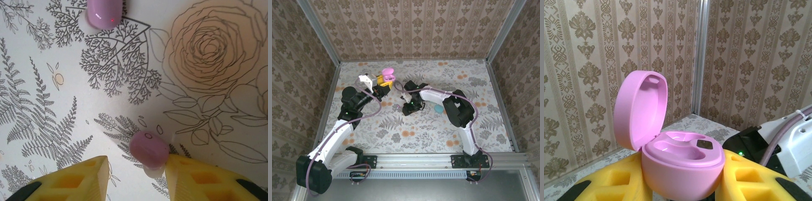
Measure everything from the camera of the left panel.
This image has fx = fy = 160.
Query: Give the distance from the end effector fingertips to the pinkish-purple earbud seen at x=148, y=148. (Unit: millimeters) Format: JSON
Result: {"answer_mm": 15}
